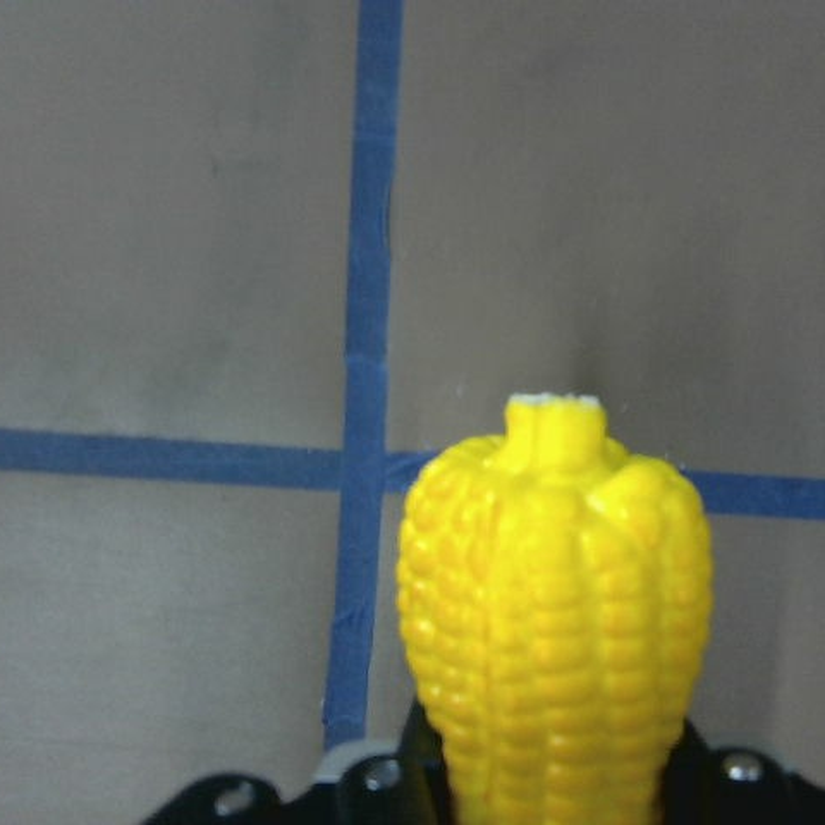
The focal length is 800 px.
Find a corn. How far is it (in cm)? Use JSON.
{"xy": [554, 562], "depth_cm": 11.4}
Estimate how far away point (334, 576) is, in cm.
19.1
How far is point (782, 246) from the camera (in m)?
0.18
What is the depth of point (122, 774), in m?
0.20
